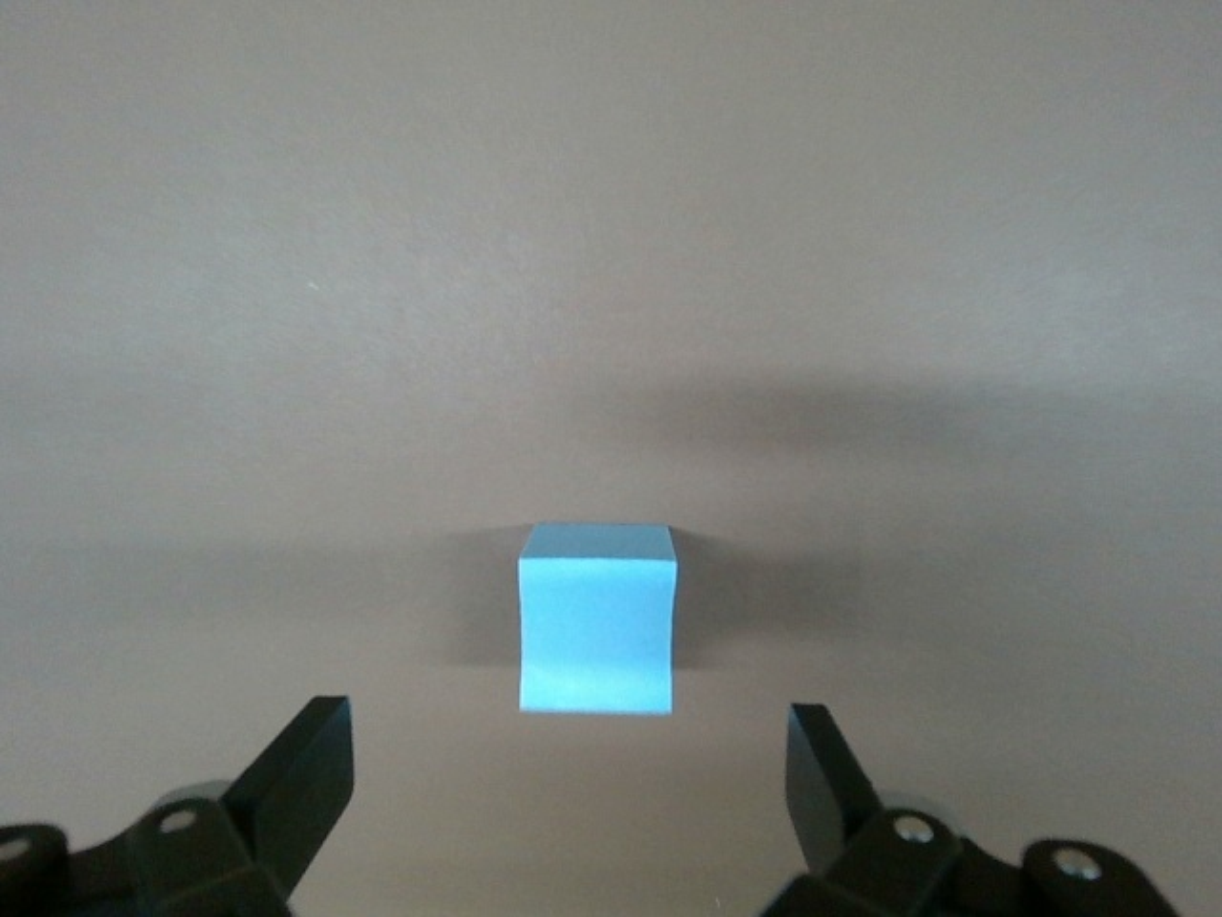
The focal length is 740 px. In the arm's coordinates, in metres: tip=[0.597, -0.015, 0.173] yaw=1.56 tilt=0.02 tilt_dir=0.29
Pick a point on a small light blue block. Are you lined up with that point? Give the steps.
Small light blue block: pixel (598, 616)
Going straight down, the gripper lands at: (587, 604)
Gap right in the picture ≈ 0.004 m
Gap up in the picture ≈ -0.004 m
Picture right, in the arm's axes = (cos(yaw), sin(yaw)) = (cos(1.56), sin(1.56)) = (0.011, 1.000)
Picture up, in the arm's axes = (-sin(yaw), cos(yaw)) = (-1.000, 0.011)
Move = gap right · picture right + gap up · picture up = 0.004 · (0.011, 1.000) + (-0.004) · (-1.000, 0.011) = (0.004, 0.004) m
Target = tip + move = (0.597, -0.015) + (0.004, 0.004) = (0.601, -0.011) m
Length of the move = √(0.004² + 0.004²) = 0.006 m
Lined up (within 0.02 m)? 0.006 < 0.02, so yes
